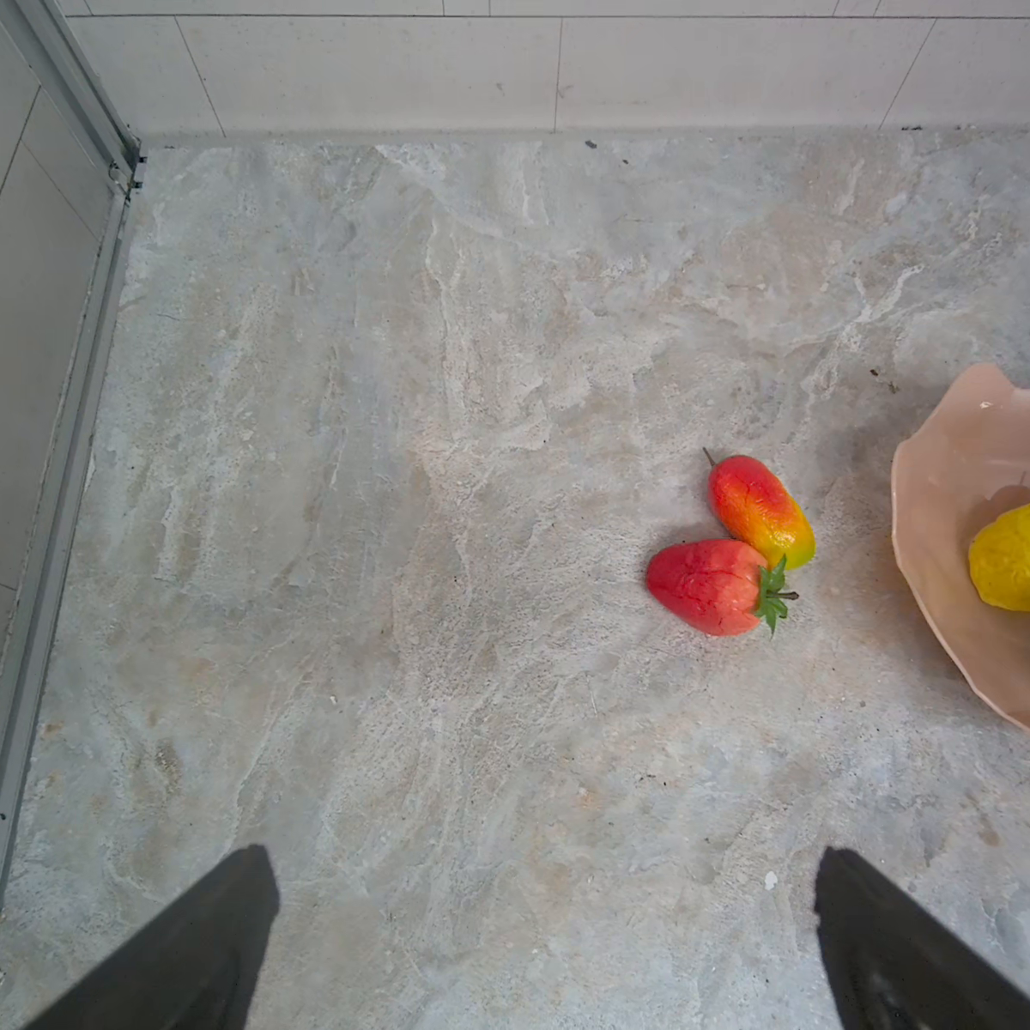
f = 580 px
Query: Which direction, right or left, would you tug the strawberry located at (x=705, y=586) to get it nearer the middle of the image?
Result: left
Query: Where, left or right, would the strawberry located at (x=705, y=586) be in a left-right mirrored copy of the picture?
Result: left
